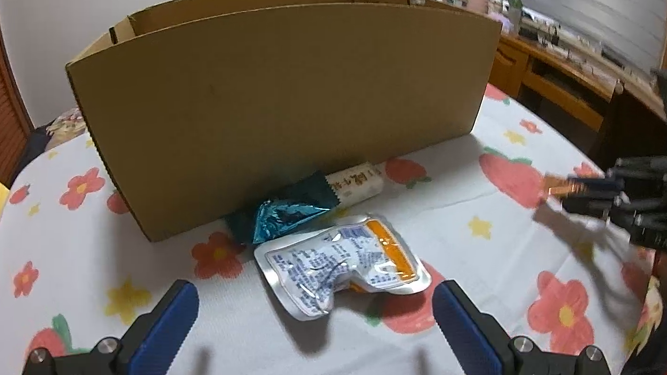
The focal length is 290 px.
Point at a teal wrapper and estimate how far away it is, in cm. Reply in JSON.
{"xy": [303, 201], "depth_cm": 17.2}
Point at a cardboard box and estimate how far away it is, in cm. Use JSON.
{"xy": [211, 101], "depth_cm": 12.5}
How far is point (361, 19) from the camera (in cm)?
12.8
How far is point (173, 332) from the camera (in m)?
0.084
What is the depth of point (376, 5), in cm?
12.6
